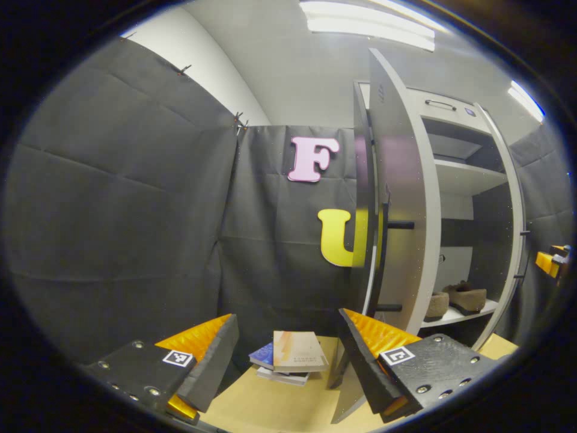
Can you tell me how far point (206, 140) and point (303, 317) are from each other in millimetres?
1251

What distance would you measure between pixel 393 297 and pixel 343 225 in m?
0.857

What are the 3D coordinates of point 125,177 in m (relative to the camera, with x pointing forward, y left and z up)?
(0.474, 0.561, 0.156)

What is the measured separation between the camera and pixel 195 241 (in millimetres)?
845

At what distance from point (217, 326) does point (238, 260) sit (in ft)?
3.176

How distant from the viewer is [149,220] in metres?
0.594

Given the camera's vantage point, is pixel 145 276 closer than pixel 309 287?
Yes

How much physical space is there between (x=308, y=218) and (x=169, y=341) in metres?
1.016

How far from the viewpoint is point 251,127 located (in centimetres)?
122.6

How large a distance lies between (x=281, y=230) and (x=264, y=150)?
23.30 inches

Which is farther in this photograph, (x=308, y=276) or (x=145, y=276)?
(x=308, y=276)

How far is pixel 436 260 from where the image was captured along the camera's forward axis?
13.1 centimetres

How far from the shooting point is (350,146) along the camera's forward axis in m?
1.137

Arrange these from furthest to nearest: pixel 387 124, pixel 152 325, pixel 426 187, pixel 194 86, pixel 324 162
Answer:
pixel 324 162 → pixel 194 86 → pixel 152 325 → pixel 387 124 → pixel 426 187

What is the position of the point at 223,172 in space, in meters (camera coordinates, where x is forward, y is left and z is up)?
(1.064, 0.384, 0.298)

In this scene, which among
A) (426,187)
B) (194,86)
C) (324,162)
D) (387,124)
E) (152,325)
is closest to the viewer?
(426,187)

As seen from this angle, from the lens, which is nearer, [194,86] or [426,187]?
[426,187]

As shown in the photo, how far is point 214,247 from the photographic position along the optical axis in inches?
39.02

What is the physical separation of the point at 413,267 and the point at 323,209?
36.56 inches

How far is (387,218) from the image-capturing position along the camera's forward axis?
0.180m

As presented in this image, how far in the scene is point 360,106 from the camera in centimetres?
45.9

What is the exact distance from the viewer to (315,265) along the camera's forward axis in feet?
3.321

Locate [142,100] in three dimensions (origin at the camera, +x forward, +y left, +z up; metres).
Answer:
(0.451, 0.566, 0.528)
